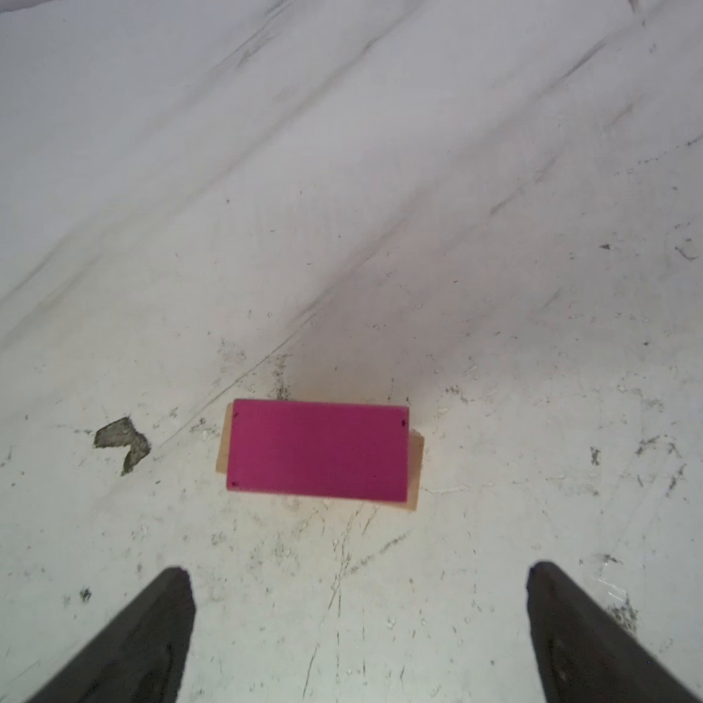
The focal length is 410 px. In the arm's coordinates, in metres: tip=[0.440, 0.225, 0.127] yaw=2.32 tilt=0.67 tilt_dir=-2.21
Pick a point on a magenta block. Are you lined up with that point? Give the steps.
Magenta block: pixel (317, 450)
Where the gripper would land, going straight down: (382, 506)
Error right in the picture ≈ -0.015 m
Error up in the picture ≈ 0.028 m
Picture right, in the arm's axes = (cos(yaw), sin(yaw)) = (cos(2.32), sin(2.32)) = (-0.681, 0.732)
Picture up, in the arm's axes = (-sin(yaw), cos(yaw)) = (-0.732, -0.681)
Move = error right · picture right + error up · picture up = -0.015 · (-0.681, 0.732) + 0.028 · (-0.732, -0.681) = (-0.010, -0.030) m
Target = tip + move = (0.440, 0.225) + (-0.010, -0.030) = (0.430, 0.195) m
Length of the move = √((-0.010)² + (-0.030)²) = 0.032 m
Lined up (within 0.02 m)? 0.032 ≥ 0.02, so no
